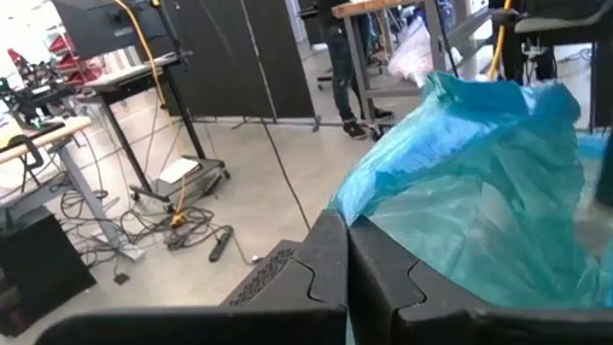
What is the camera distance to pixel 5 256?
2119 millimetres

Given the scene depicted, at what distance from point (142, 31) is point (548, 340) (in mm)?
2911

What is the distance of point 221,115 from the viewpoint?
4.465m

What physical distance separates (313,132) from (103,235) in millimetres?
2024

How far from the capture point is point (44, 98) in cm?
232.8

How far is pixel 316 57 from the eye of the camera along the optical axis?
4.127 meters

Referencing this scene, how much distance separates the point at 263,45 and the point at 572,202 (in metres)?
3.731

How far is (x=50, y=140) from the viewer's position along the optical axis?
206.6 centimetres

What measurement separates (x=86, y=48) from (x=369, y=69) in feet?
6.553

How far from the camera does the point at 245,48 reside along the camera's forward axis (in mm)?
3758

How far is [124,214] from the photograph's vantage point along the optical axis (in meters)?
2.955

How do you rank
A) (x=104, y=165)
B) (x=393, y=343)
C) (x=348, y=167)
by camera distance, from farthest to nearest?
(x=104, y=165), (x=348, y=167), (x=393, y=343)

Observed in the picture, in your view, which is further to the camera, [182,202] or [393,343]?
[182,202]

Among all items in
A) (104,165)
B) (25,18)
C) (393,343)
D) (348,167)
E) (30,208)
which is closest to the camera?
(393,343)

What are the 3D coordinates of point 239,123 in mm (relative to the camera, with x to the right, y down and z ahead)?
(-801, -588, 4695)

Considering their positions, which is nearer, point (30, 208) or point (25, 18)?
point (30, 208)

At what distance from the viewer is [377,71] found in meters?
3.107

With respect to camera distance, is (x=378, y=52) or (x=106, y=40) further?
(x=378, y=52)

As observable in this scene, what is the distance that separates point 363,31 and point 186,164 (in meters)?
1.861

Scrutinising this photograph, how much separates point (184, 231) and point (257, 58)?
1844 millimetres

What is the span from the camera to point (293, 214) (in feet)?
8.473

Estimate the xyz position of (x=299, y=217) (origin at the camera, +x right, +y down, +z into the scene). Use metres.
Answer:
(-0.042, 0.288, 2.514)

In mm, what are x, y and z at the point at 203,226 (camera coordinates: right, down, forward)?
(-720, 374, 2756)
